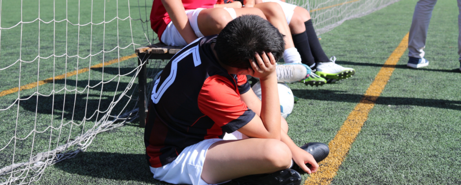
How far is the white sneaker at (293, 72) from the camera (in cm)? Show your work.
Edges: (276, 74), (311, 71)
True size across the line of sight ≈ 26.3 cm
Size in pixels = √((311 - 276)² + (74 - 71)²) = 35 px
Focal length ≈ 680 px
Distance from the camera = focal length × true size / size in pixels = 680 × 26.3 / 35 = 511.0 cm
